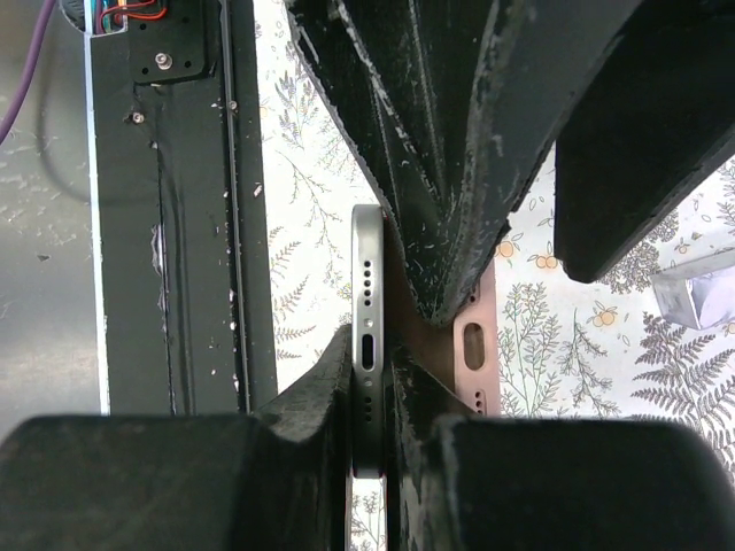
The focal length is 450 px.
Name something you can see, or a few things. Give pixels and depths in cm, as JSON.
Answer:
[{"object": "phone", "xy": [365, 333], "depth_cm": 10.4}]

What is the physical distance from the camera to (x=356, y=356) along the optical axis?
0.104 metres

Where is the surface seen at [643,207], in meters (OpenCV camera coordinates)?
(0.064, -0.017, 0.105)

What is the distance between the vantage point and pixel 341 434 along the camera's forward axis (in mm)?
91

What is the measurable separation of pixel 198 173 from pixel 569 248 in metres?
0.346

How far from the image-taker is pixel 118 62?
1.317 feet

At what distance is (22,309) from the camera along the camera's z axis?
0.407 metres

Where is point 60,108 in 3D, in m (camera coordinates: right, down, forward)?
(-0.287, -0.158, 0.409)

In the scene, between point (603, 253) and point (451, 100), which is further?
point (603, 253)

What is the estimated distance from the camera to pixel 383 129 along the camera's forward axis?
3.92 inches

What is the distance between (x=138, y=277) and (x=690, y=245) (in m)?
0.454

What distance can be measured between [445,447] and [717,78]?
0.306 ft

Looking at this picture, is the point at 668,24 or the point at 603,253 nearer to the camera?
the point at 668,24

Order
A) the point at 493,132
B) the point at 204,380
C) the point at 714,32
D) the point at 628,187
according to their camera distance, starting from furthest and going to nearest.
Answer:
the point at 204,380 → the point at 628,187 → the point at 714,32 → the point at 493,132

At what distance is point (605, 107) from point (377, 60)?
2.49 inches

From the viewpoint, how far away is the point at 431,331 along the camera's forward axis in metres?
0.116

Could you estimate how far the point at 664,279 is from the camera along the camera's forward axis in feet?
1.072

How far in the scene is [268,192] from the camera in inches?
15.15
